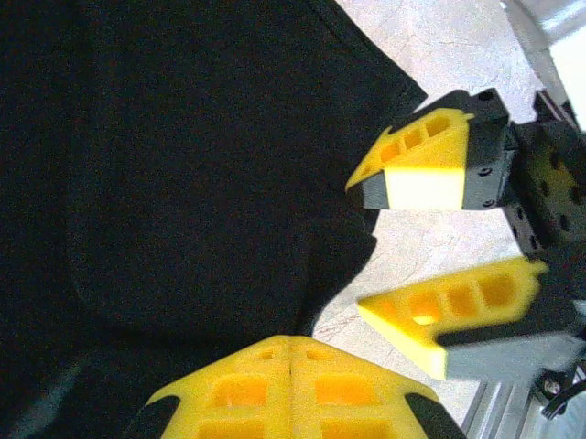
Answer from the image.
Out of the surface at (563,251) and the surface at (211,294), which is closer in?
surface at (563,251)
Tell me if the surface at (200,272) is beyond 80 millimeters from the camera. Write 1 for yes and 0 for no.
1
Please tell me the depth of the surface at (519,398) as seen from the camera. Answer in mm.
311
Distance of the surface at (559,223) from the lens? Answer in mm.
129
